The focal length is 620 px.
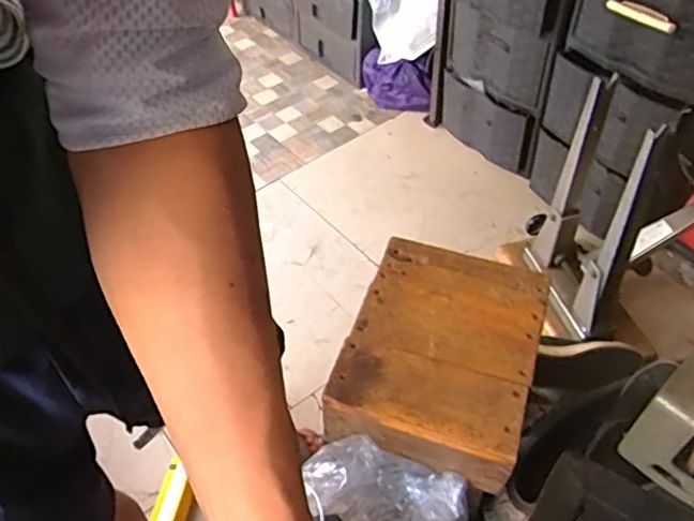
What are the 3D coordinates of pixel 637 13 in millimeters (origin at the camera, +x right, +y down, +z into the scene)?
(559, -474, 1185)

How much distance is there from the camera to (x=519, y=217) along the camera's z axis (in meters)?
1.568

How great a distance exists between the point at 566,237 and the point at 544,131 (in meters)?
0.305

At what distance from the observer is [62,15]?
0.240 meters

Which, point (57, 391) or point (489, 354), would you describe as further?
point (489, 354)

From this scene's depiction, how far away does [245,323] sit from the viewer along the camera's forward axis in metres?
0.274

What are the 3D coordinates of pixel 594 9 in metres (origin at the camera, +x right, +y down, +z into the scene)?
(0.509, -0.516, 1.268)

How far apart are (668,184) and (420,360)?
749 mm

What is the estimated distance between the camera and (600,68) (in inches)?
51.30

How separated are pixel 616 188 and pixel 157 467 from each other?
114.0cm

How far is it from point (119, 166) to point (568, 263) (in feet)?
3.944

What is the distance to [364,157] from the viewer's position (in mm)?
1841

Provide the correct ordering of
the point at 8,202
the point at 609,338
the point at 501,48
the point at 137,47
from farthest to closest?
1. the point at 501,48
2. the point at 609,338
3. the point at 8,202
4. the point at 137,47

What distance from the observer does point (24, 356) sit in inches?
16.77

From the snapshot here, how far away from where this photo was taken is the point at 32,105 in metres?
0.394

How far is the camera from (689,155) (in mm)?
1202

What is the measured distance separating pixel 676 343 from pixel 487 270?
0.646 m

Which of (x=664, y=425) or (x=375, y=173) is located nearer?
(x=664, y=425)

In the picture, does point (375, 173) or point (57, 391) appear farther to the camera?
point (375, 173)

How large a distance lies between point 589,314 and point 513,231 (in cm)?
36.7

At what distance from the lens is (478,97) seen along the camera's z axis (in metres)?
1.664

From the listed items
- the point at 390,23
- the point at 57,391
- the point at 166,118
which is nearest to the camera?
the point at 166,118

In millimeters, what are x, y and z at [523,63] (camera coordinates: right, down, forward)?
(423, -472, 1481)
